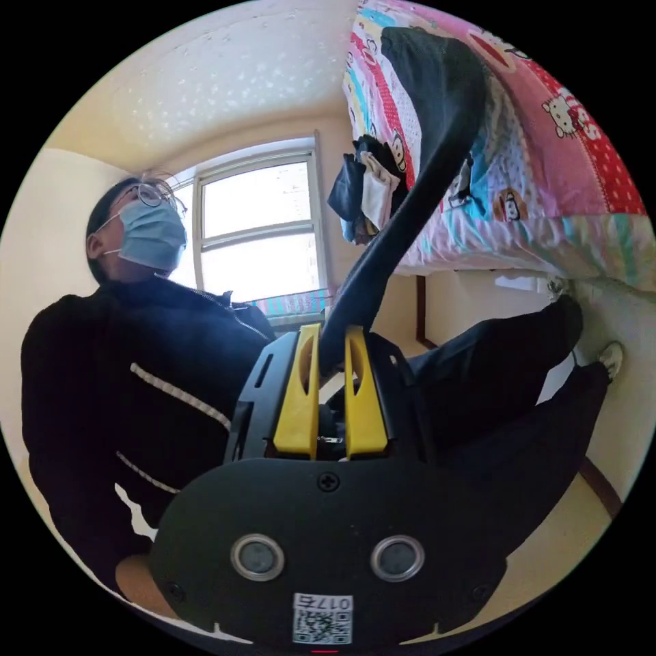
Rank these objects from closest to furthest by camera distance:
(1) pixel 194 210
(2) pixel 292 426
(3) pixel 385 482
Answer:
1. (3) pixel 385 482
2. (2) pixel 292 426
3. (1) pixel 194 210

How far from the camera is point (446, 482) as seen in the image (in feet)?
0.136

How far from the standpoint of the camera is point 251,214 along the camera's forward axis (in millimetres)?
1375

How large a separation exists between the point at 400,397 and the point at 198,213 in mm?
2118

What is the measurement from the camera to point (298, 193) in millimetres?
1311

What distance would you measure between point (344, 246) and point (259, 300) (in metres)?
0.778

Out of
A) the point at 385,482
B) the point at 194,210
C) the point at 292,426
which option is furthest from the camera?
the point at 194,210

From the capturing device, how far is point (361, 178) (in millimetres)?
537

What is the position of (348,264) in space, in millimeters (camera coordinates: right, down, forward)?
(165, -574, 1420)

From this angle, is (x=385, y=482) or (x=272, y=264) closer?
(x=385, y=482)

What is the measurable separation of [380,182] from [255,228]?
1.268 m

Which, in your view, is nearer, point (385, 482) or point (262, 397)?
point (385, 482)

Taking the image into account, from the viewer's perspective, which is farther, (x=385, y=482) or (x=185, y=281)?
(x=185, y=281)

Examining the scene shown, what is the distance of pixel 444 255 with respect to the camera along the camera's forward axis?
1.203ft

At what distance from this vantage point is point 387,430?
0.063 meters

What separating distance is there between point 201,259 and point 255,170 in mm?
939

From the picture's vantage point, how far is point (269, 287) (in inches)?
61.36

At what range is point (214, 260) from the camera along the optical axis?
1499mm

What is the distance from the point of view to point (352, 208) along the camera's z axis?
66.1cm

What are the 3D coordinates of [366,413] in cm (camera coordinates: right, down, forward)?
(1.5, 2.9, 7.0)

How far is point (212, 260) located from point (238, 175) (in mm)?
820

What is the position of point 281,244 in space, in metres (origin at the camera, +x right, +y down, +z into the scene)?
(-0.376, -0.768, 1.456)

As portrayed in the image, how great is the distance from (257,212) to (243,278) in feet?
1.911
